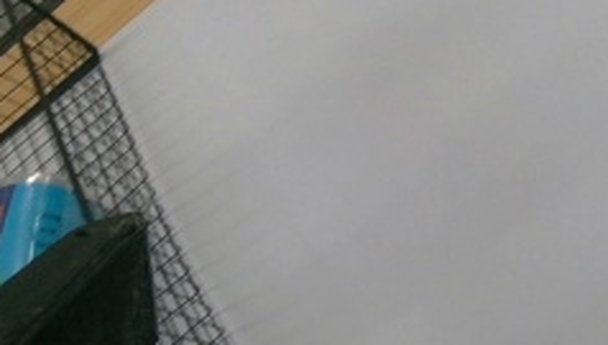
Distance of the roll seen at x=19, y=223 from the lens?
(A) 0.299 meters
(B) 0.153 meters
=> A
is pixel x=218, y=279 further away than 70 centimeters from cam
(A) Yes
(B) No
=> B
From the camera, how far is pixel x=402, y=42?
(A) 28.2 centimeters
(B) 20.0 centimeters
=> A
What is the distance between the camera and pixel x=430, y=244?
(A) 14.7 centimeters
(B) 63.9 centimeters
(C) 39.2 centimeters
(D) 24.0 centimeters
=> D
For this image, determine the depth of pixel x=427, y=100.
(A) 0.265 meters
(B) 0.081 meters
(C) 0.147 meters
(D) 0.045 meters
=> A
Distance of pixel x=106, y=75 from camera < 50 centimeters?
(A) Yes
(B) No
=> A
